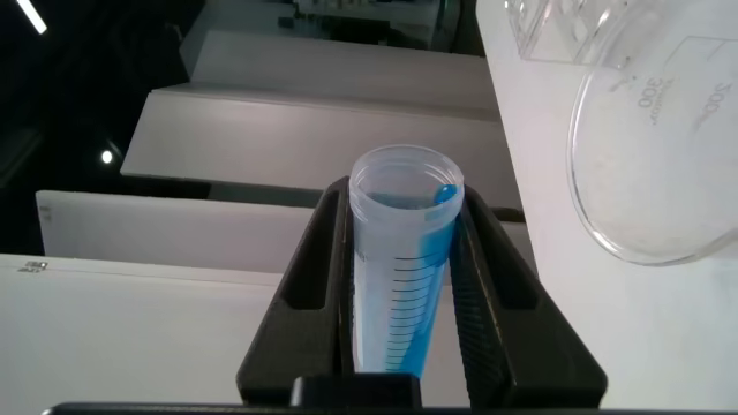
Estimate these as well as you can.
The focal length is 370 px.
<question>Quick one: depth of the tube at 404,265? Reply in plain English.</question>
<answer>4.2 inches from the camera.</answer>
<question>Please tell me the depth of the spot at pixel 676,395 as seen from the camera. Reply in plain English.</question>
<answer>It's about 7.6 inches away.</answer>
<question>I wonder if the spot at pixel 713,348 is further away from the camera than the spot at pixel 159,58.</question>
<answer>no</answer>
<question>Compare the depth of the spot at pixel 541,214 and the spot at pixel 451,377. Which is farther? Reply in plain English.</question>
<answer>The more distant is the spot at pixel 451,377.</answer>
<question>Camera distance of the spot at pixel 442,151? Reply in plain English.</question>
<answer>63.3 inches.</answer>
<question>What's the camera's distance to the spot at pixel 585,42? Reply in plain English.</question>
<answer>9.7 inches.</answer>
